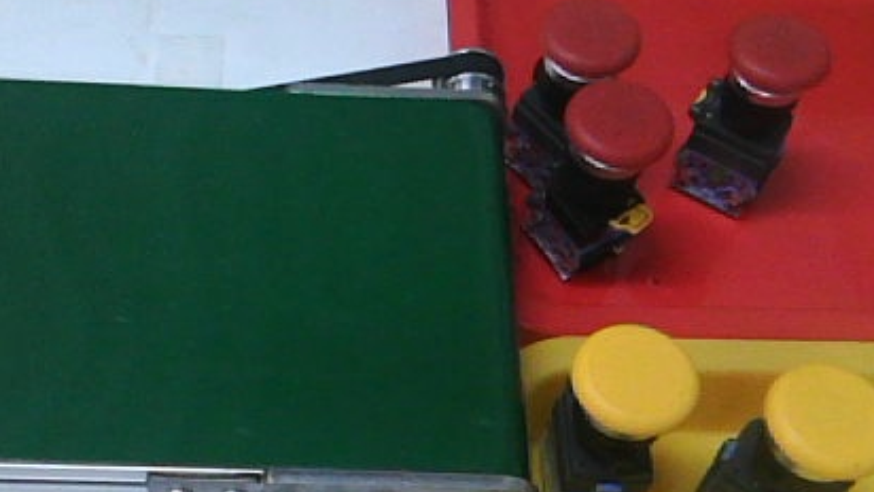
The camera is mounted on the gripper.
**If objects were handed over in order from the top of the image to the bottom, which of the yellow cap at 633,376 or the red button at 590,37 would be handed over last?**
the yellow cap

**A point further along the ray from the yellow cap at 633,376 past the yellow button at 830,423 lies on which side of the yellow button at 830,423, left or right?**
right

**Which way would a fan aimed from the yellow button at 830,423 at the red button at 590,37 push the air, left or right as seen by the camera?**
left

